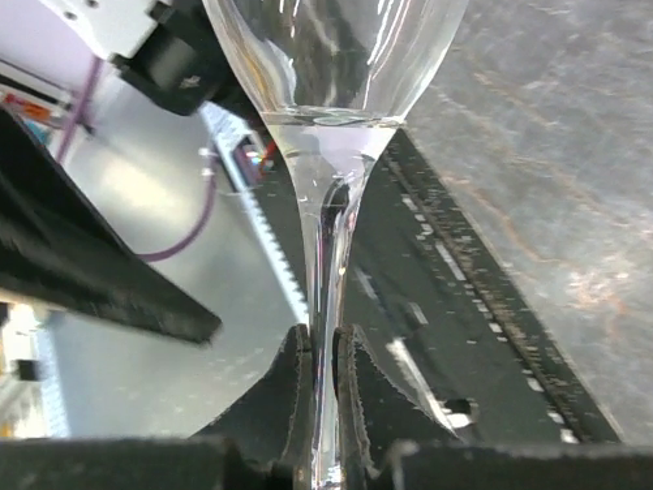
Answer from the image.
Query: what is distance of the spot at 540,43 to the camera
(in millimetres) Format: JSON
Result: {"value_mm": 373}
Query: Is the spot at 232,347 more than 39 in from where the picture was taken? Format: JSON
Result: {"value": false}
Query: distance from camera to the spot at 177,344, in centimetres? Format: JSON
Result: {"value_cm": 53.0}
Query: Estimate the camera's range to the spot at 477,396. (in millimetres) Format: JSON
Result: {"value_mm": 338}
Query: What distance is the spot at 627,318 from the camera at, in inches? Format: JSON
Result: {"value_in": 11.8}
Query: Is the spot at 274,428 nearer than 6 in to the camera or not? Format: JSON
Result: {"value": true}
